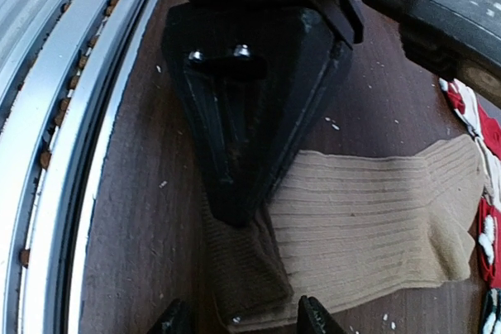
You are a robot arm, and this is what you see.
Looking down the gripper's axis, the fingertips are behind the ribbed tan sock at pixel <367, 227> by 0.05 m.
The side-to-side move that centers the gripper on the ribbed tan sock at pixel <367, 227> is 0.07 m to the right.
